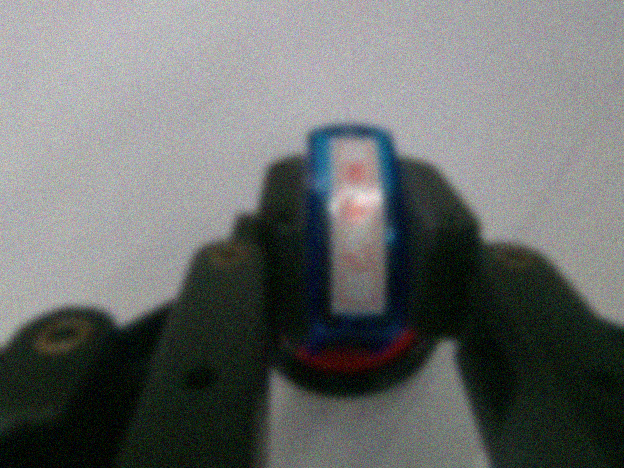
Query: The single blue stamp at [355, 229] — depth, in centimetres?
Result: Roughly 9.8 cm
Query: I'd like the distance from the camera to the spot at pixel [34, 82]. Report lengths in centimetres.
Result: Roughly 17.4 cm
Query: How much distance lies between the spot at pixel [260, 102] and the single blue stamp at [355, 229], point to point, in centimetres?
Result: Roughly 9.8 cm
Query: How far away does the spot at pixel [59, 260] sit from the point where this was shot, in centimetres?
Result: Roughly 14.8 cm
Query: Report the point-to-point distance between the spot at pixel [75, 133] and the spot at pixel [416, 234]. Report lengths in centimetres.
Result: Roughly 14.3 cm
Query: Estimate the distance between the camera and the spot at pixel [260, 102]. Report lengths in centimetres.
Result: Roughly 17.4 cm
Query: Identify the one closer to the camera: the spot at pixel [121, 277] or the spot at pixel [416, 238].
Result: The spot at pixel [416, 238]
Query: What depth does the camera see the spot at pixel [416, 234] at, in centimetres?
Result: Roughly 9.2 cm
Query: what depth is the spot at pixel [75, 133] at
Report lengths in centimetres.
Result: Roughly 16.6 cm
